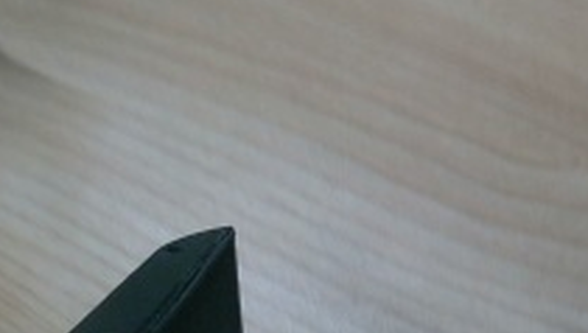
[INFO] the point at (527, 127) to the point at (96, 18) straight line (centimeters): 13.4
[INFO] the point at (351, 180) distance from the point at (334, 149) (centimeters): 1.1
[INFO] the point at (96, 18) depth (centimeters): 20.3
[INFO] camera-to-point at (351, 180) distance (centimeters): 15.3
